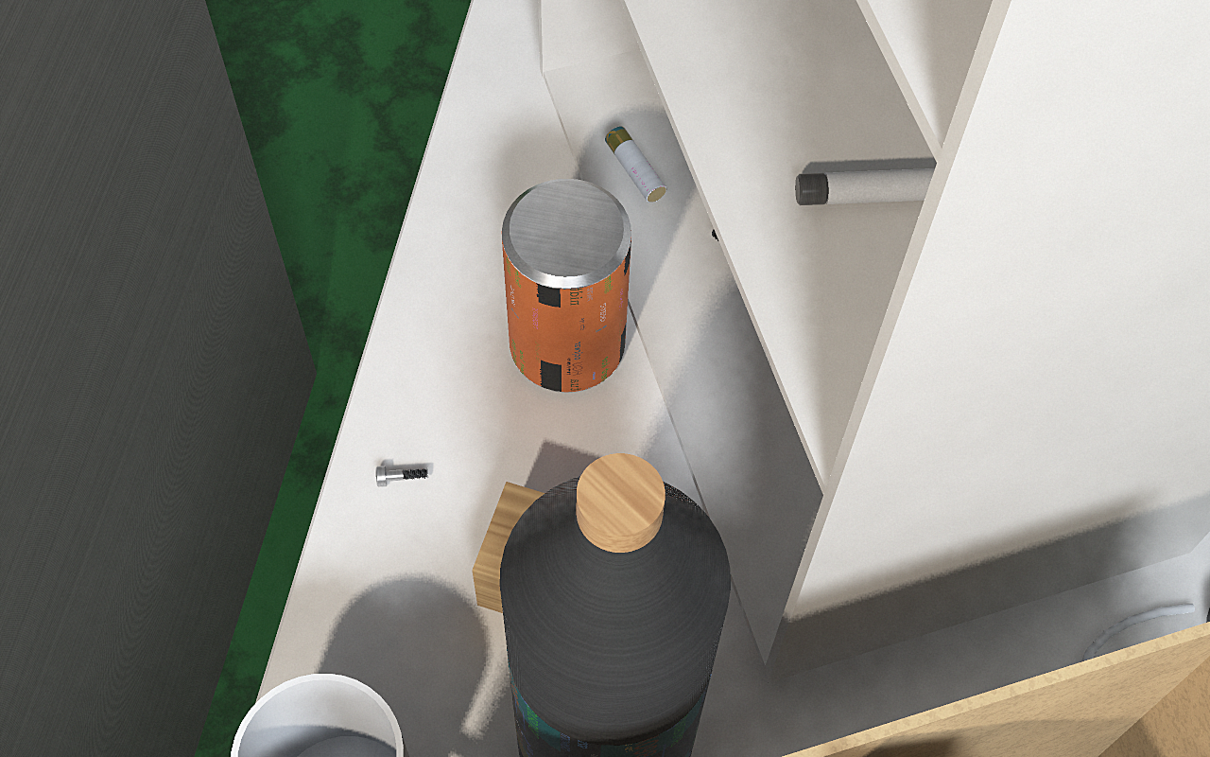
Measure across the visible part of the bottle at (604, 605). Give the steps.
Actual span ≈ 8.4 cm
Endpoints: (502, 605), (727, 605)
Span in pixels = 727 − 502 = 225 px
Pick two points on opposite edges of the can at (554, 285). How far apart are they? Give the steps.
Actual span ≈ 6.3 cm
Endpoints: (505, 285), (628, 285)
Span in pixels = 628 − 505 = 123 px
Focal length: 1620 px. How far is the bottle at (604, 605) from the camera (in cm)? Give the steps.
Distance from the camera = focal length × actual span / span in pixels = 1620 × 8.4 / 225 = 60.5 cm
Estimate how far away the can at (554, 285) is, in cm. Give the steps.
Distance from the camera = focal length × actual span / span in pixels = 1620 × 6.3 / 123 = 83.0 cm
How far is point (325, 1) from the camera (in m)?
2.203
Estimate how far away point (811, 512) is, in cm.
87.4
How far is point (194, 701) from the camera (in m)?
1.685
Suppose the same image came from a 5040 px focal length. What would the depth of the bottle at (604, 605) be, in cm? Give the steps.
Distance from the camera = focal length × actual span / span in pixels = 5040 × 8.4 / 225 = 188.2 cm
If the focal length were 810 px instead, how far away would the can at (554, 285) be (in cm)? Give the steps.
Distance from the camera = focal length × actual span / span in pixels = 810 × 6.3 / 123 = 41.5 cm
